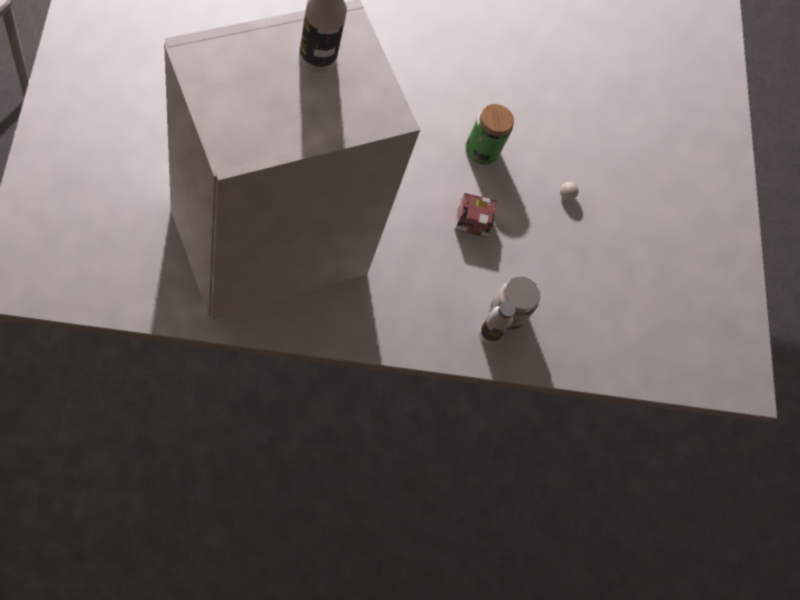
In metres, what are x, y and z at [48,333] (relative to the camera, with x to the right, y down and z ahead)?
(-0.949, 0.090, 2.739)

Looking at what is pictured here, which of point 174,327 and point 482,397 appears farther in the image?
point 482,397

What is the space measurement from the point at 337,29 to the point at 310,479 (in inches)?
59.99

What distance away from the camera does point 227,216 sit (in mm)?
1558

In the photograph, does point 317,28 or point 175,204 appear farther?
point 175,204

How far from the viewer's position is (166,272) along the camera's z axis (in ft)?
6.346

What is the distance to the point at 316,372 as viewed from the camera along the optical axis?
111.62 inches

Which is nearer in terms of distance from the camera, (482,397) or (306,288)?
(306,288)

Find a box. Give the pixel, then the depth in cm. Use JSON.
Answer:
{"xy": [475, 215], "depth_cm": 204.9}

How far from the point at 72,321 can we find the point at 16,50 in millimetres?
1246

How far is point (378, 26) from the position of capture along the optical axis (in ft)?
7.429

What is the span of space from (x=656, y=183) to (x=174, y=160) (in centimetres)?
106.6

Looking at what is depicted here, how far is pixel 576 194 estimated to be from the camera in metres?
2.143

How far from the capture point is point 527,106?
7.387 feet

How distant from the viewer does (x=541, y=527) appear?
2.775 m

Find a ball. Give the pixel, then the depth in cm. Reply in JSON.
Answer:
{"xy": [569, 191], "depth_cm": 213.7}

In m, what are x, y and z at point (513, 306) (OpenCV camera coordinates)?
(0.212, 0.012, 1.897)

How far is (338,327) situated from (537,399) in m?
1.125

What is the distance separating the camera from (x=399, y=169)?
1.641 metres
